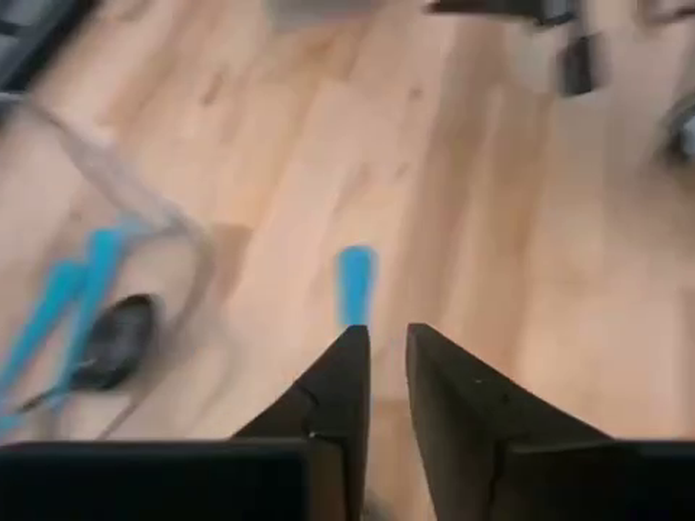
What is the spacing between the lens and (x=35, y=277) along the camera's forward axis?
0.298 m

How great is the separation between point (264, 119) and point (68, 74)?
0.577 feet

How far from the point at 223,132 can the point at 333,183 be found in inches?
3.79

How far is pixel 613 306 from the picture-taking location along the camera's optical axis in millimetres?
280

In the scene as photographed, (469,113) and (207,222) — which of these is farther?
(469,113)

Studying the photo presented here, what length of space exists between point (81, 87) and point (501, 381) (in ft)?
1.375

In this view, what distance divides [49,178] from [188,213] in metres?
0.111

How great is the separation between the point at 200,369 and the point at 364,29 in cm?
31.3

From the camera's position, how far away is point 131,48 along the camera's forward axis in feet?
1.313

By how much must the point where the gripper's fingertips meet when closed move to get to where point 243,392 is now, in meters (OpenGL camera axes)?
(-0.068, -0.054, -0.151)

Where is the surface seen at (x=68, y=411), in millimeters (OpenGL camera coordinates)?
(-151, -82, -252)

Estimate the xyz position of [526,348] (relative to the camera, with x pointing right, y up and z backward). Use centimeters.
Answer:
(10.3, -5.1, -26.9)

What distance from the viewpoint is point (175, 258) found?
0.993 feet

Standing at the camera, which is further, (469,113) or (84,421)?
(469,113)

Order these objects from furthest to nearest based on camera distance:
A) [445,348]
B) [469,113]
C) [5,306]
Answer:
[469,113] → [5,306] → [445,348]

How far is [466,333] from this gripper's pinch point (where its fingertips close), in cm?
17.7

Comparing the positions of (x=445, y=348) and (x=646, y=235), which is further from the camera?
(x=646, y=235)

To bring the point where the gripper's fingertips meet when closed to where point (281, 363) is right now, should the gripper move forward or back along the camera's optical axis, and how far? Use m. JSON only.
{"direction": "forward", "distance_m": 0.159}

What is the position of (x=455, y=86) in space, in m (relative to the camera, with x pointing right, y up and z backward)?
(0.085, 0.138, -0.371)

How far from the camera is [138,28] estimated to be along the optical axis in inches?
16.28

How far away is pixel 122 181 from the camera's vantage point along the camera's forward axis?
0.333m

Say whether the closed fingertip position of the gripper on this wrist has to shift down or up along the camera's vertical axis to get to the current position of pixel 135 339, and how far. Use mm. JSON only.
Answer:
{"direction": "down", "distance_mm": 24}

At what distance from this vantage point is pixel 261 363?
268 mm

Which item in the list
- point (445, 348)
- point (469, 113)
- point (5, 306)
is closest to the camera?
point (445, 348)

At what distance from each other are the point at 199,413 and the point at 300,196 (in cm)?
15.3

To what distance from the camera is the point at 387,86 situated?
37.2 cm

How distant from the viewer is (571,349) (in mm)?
268
